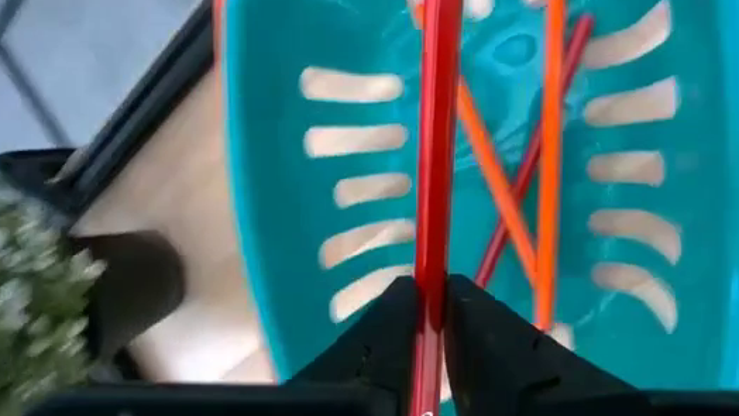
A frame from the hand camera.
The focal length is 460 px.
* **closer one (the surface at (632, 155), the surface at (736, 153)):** the surface at (736, 153)
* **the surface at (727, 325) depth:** 13 centimeters
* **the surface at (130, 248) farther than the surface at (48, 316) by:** 11 centimeters
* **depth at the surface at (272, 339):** 17 centimeters
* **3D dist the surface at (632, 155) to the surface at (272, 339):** 18 centimeters
